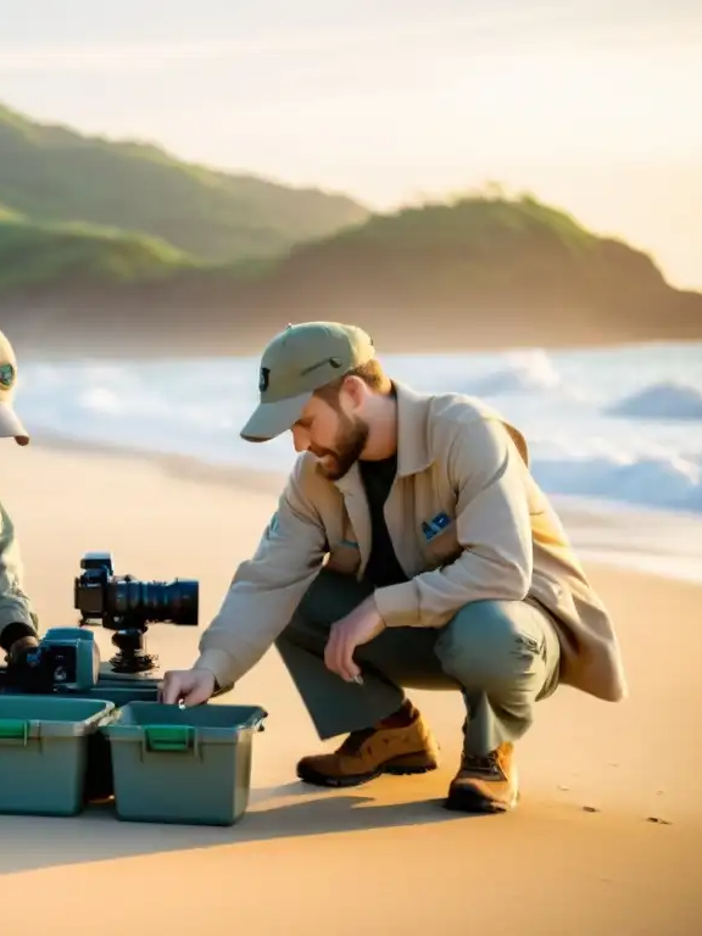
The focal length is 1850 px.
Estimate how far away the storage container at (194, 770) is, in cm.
399.0
